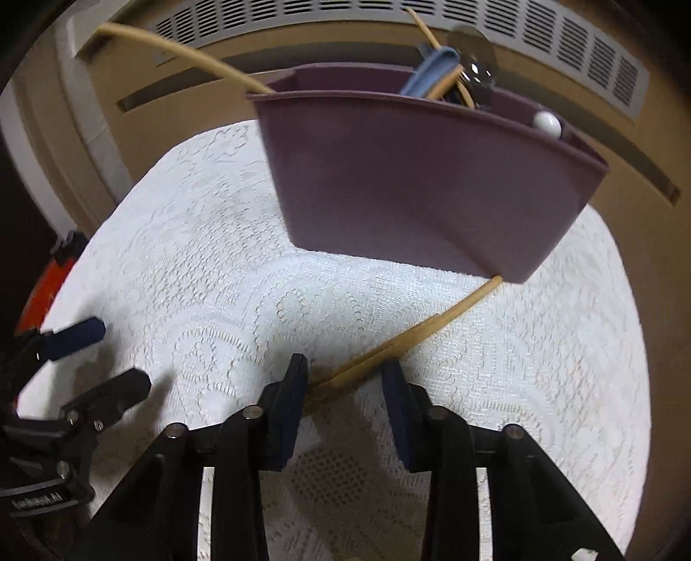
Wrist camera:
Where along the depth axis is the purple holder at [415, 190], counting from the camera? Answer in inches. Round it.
4 inches
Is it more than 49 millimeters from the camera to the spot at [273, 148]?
yes
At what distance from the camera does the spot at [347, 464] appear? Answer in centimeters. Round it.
10 centimeters
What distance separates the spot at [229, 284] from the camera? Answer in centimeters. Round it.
15 centimeters
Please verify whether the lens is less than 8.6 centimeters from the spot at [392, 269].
no
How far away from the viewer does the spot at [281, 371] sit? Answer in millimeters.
122 millimeters
